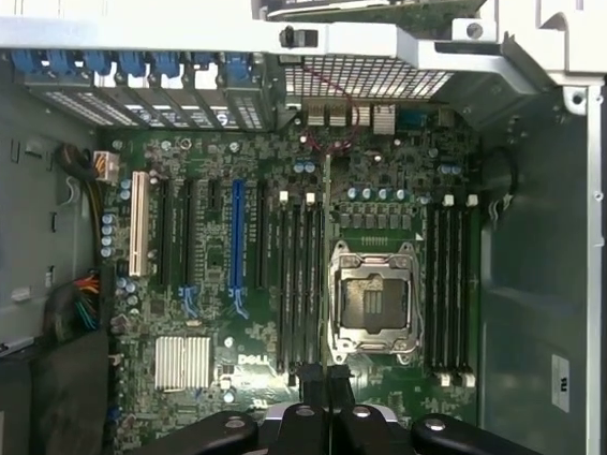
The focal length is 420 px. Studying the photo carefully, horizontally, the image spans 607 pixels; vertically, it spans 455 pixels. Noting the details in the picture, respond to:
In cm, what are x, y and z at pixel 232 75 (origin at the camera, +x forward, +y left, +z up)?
(25.0, 4.3, 9.1)

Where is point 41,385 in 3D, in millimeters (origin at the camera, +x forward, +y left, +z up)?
(250, 156, -94)

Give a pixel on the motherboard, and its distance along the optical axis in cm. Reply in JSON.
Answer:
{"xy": [208, 312], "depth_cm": 35.7}

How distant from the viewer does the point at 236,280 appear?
35.2 centimetres

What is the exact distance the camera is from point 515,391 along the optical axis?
0.296 m

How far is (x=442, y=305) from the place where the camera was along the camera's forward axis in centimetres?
35.8

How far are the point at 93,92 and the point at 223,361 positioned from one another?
0.228 meters

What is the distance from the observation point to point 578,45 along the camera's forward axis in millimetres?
214

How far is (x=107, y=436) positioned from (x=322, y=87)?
0.333 m

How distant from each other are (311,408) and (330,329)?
25.5cm

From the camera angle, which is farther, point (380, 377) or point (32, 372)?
point (380, 377)

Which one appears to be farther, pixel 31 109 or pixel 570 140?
pixel 31 109

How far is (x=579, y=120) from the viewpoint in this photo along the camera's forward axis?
22.1 centimetres

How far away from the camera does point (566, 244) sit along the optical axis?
233mm

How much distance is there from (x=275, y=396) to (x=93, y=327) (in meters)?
0.157

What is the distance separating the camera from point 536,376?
0.869ft

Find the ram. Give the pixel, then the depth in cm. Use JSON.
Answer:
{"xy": [319, 269], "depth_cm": 35.7}

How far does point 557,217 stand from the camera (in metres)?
0.244

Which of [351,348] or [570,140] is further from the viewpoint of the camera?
[351,348]
